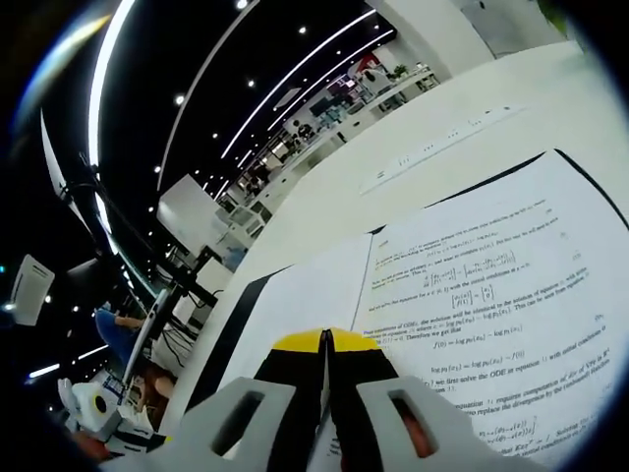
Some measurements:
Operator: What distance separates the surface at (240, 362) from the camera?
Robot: Roughly 8.5 inches.
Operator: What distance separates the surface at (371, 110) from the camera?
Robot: Roughly 71.0 inches.
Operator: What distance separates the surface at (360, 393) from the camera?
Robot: Roughly 2.2 inches.
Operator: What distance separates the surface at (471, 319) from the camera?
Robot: Roughly 3.2 inches.
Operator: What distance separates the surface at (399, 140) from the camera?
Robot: Roughly 15.4 inches.
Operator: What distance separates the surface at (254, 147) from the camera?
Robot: Roughly 207.8 inches.
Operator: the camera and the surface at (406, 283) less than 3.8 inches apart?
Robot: Nope.
